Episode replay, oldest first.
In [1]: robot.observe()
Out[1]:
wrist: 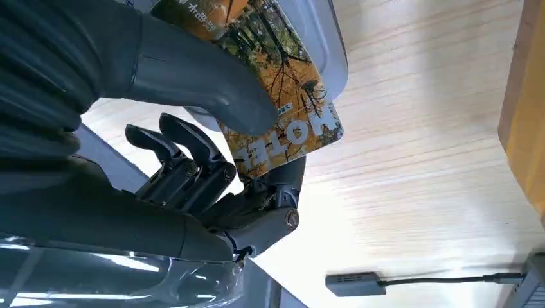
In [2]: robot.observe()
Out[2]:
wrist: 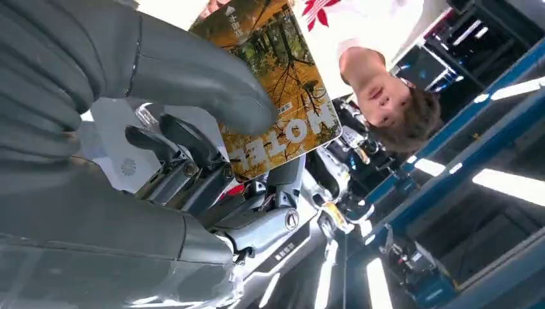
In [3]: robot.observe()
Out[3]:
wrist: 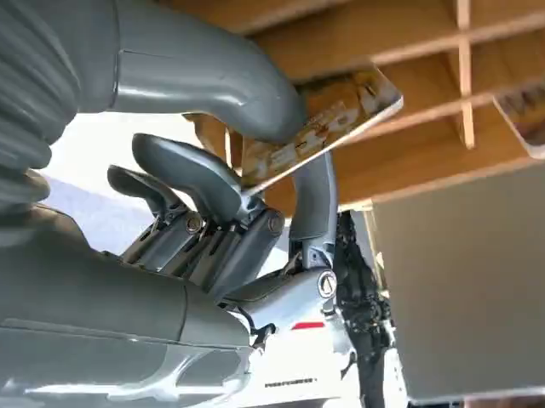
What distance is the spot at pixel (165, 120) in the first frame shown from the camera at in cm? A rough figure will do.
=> Roughly 15 cm.
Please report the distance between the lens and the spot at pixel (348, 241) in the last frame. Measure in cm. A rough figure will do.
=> The camera is 225 cm from the spot at pixel (348, 241) in the last frame.
